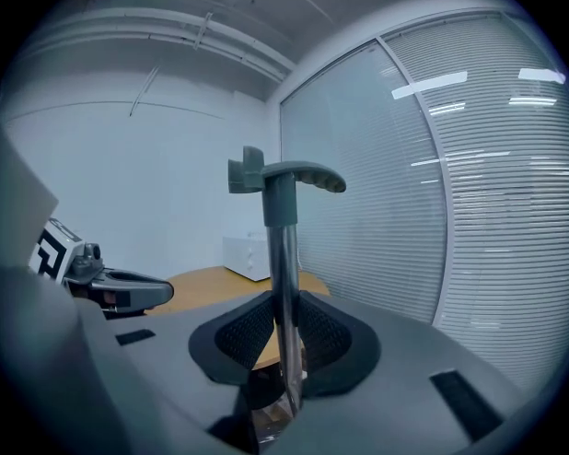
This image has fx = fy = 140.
Which of the two, the spot at <400, 136> or the spot at <189, 200>, is further from the camera?
the spot at <189, 200>
Checking: how far is the spot at <295, 327> from my camera right now? Give it in meters.
0.100 meters
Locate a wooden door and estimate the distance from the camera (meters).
This photo doesn't show any wooden door.
Is a curved handle visible? True or false?
true
